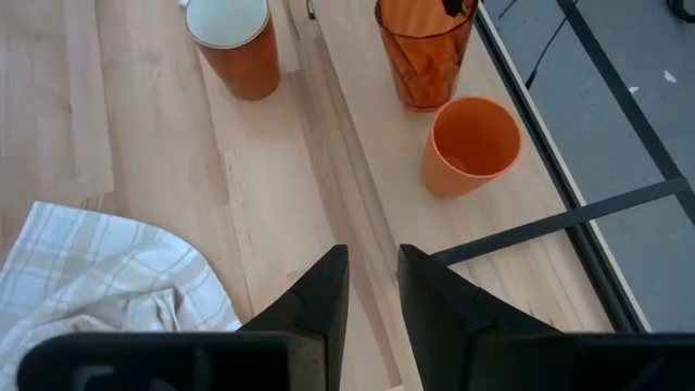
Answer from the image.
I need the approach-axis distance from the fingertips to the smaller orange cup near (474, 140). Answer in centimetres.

~26.4 cm

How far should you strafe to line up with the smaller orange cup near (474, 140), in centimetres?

right 12.1 cm

